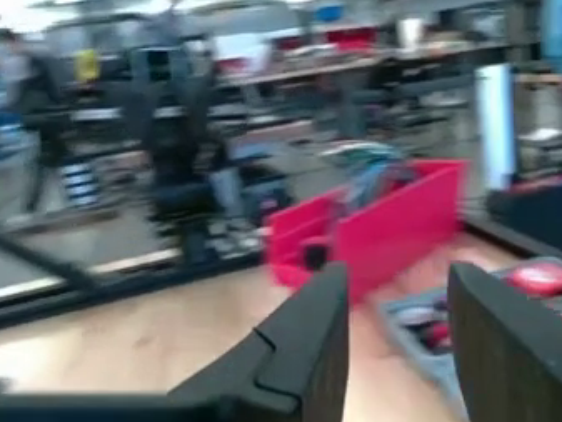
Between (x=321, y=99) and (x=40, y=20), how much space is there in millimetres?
2077

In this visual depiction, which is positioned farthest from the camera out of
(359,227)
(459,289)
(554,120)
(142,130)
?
(554,120)

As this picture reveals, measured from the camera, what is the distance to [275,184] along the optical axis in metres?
2.42

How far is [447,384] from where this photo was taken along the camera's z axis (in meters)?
0.38

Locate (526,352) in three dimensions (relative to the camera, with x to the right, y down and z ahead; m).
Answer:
(0.032, 0.018, 0.067)

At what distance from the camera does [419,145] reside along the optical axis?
439.8 cm

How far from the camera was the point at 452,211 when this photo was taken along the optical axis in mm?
702

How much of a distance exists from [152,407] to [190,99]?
577 mm

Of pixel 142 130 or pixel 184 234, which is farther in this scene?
pixel 184 234

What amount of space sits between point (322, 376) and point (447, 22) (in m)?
4.86

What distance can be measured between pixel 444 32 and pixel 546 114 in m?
1.20

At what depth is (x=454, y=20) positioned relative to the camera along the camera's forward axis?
14.521 ft

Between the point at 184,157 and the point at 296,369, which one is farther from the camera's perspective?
the point at 184,157

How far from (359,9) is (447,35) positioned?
77.6cm

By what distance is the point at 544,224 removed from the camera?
2.14 meters

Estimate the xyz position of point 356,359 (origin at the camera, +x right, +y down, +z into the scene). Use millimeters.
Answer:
(67, 130, 475)

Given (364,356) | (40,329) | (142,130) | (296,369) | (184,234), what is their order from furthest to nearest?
(184,234)
(40,329)
(142,130)
(364,356)
(296,369)

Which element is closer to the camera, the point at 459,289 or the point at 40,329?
the point at 459,289

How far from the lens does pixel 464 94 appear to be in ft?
14.60

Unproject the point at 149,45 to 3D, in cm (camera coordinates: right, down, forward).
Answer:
(-13.9, -17.8, 60.3)

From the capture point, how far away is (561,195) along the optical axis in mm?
2127

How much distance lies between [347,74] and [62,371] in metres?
4.05

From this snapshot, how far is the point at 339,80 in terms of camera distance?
434.4 cm
